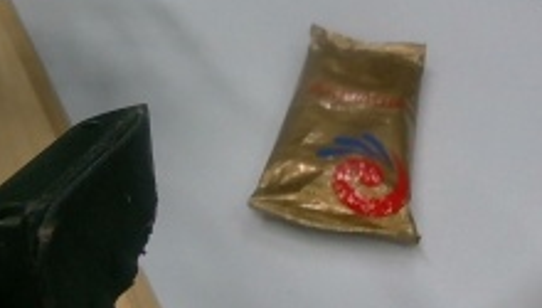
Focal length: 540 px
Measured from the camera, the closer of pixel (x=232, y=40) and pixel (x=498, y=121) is pixel (x=498, y=121).
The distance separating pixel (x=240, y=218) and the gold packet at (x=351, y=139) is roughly 0.08 meters.
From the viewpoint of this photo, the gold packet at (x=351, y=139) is 0.33 meters away.
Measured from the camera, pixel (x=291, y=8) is 0.50 meters away.
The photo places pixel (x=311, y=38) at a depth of 0.43 meters.
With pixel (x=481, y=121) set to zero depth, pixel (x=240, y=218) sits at -0.07 meters.
